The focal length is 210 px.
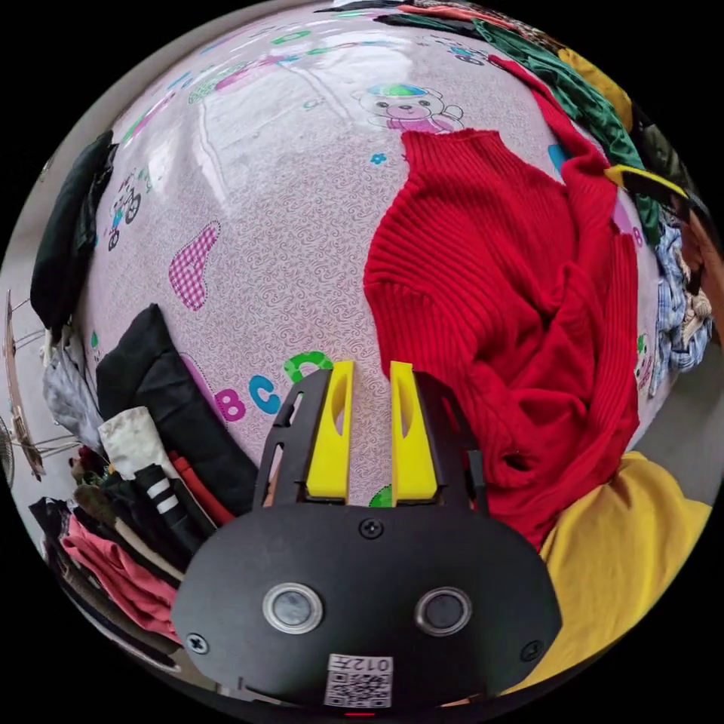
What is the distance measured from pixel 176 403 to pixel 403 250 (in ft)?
1.068

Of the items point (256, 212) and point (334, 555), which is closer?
point (334, 555)

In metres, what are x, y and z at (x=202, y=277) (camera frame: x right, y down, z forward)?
(-0.200, -0.112, 0.203)

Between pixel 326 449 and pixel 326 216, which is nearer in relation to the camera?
pixel 326 449

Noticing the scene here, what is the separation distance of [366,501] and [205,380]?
27.1 centimetres

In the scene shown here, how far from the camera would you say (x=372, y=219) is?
17.9 cm

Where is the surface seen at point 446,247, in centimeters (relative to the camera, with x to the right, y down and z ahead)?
(7.3, -10.6, 16.2)

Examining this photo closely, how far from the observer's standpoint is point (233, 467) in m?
0.242

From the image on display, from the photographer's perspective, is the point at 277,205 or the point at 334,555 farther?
the point at 277,205

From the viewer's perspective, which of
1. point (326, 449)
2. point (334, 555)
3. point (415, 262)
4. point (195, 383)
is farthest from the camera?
point (195, 383)

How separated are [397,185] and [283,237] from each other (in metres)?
0.129

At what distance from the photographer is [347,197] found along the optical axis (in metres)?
0.175

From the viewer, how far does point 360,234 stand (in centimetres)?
18.3

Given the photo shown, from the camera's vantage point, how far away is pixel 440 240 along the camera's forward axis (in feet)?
0.529

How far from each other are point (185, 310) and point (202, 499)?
262 millimetres

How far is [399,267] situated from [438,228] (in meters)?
0.053

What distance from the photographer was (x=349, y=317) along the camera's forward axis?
201mm

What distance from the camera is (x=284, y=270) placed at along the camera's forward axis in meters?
0.193

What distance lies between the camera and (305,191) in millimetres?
174

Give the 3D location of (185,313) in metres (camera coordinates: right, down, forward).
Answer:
(-0.237, -0.073, 0.218)

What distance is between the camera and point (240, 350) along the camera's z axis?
0.720ft

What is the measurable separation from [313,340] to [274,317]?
0.160 ft

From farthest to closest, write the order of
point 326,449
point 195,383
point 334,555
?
1. point 195,383
2. point 326,449
3. point 334,555
